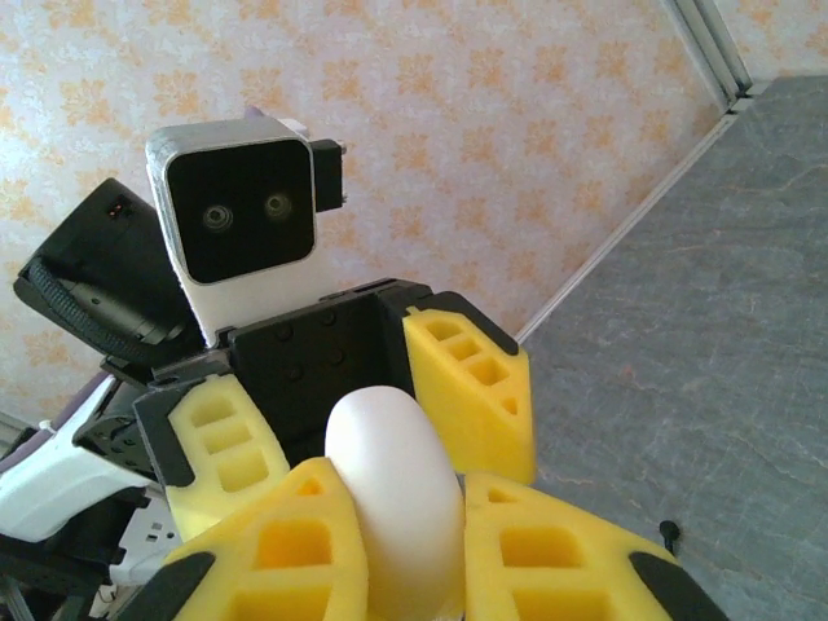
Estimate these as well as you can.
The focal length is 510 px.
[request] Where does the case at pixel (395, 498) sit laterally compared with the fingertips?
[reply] 0.4 centimeters to the left.
